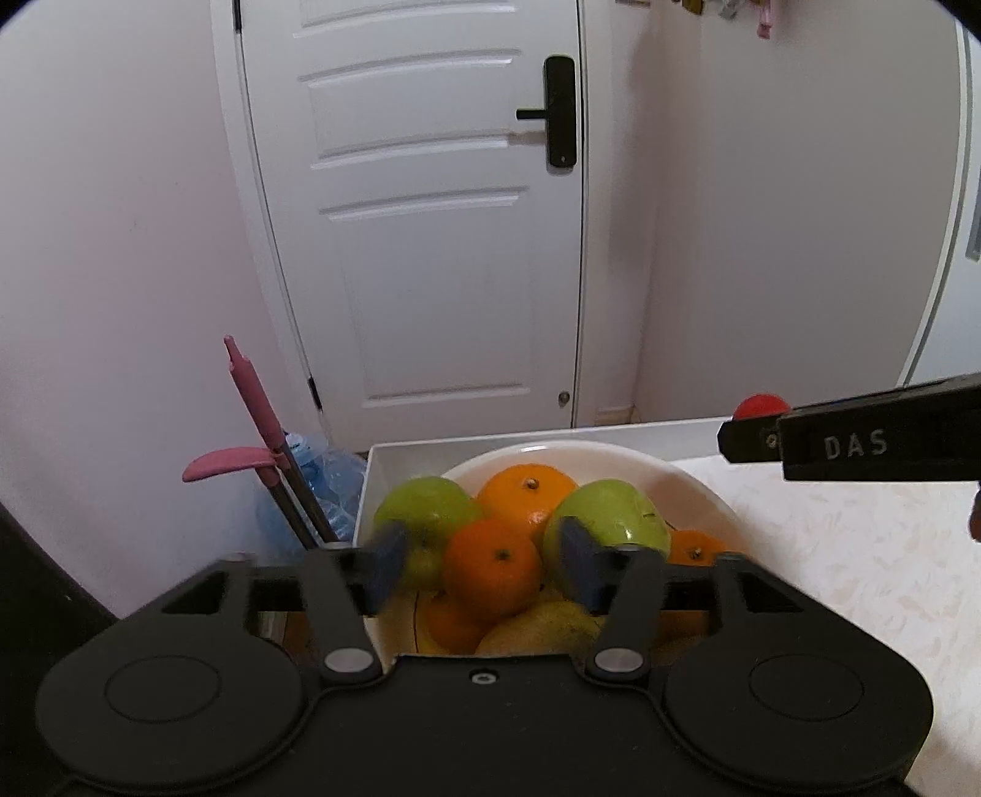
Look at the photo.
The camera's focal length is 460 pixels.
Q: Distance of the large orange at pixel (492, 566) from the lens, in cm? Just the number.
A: 15.4
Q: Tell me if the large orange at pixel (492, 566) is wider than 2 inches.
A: Nope.
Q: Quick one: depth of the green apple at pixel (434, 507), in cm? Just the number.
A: 18.1
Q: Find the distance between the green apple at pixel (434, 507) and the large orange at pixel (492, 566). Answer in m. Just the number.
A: 0.039
